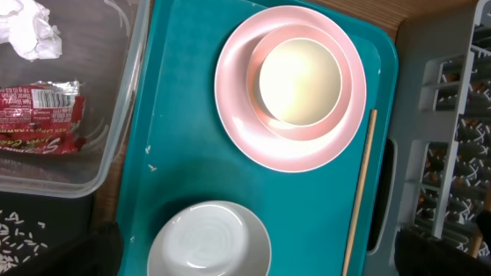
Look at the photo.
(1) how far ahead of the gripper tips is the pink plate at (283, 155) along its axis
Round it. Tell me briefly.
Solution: 22 cm ahead.
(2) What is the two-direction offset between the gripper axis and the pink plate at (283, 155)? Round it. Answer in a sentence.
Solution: The gripper should go 3 cm right and 10 cm down.
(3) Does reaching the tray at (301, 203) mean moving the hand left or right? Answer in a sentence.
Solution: It's right for the tray at (301, 203).
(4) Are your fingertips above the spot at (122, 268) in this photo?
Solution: Yes.
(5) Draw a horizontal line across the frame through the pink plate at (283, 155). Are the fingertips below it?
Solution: Yes.
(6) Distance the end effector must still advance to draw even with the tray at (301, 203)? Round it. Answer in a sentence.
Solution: That'd be 21 cm.
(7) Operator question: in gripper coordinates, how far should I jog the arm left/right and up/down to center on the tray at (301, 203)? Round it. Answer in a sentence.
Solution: The alignment correction needed for the tray at (301, 203) in the tool frame is 5 cm right and 16 cm down.
